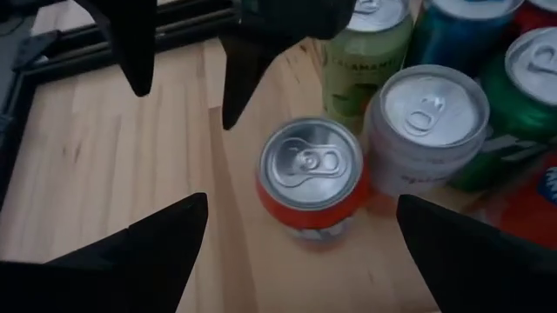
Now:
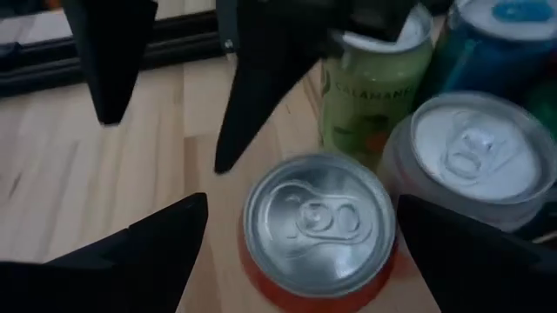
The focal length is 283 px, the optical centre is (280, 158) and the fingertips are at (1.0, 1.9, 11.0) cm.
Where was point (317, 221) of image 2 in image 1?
[309, 163]
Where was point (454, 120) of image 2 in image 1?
[416, 87]
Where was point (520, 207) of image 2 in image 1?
[460, 148]
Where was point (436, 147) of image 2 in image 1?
[401, 109]
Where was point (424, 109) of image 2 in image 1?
[394, 79]
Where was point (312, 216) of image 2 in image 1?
[306, 160]
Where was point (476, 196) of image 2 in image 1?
[428, 142]
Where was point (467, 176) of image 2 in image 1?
[422, 128]
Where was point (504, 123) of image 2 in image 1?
[454, 87]
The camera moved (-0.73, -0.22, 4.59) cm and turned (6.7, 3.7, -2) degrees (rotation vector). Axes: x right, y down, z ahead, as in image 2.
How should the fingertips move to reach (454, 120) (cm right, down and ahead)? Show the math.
In image 1: (416, 87)
Lens distortion: small
Corrected for the turn = (416, 87) rotated by (-6.7, -3.7, 2) degrees = (393, 127)
Parallax in x = 393 - 454 = -61 px
Pixels from centre = 393 - 280 = 113 px
Depth = (focal length * move right - pixels from centre * move ahead) / parallax = (283 * (-0.73) - 113 * 4.59) / (-61) = (-206.59 - 518.67) / (-61) = -725.26 / (-61) = 11.9 cm
Right of the camera = (x - centre x) * depth / focal length = (454 - 280) * 11.9 / 283 = 7.3 cm
Down from the camera = (y - centre y) * depth / focal length = (120 - 158) * 11.9 / 283 = -1.6 cm
Offset = (right, down, depth) - fingertips = (7.3, -1.6, 11.9) - (1.0, 1.9, 11.0) = (6.3, -3.5, 0.9) cm
Would the fingertips close on that exact spot? no
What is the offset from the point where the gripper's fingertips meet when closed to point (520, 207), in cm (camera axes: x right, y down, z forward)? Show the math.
In image 1: (460, 148)
Lens distortion: small
Corrected for the turn = (460, 148) rotated by (-6.7, -3.7, 2) degrees = (436, 187)
Parallax in x = 436 - 520 = -84 px
Pixels from centre = 436 - 280 = 156 px
Depth = (focal length * move right - pixels from centre * move ahead) / parallax = (283 * (-0.73) - 156 * 4.59) / (-84) = (-206.59 - 716.04) / (-84) = -922.63 / (-84) = 11.0 cm
Right of the camera ~ 9.5 cm
Down from the camera ~ 1.9 cm
Offset = (right, down, depth) - fingertips = (9.5, 1.9, 11.0) - (1.0, 1.9, 11.0) = (8.5, 0.0, 0.0) cm
Would the fingertips close on that exact spot? no
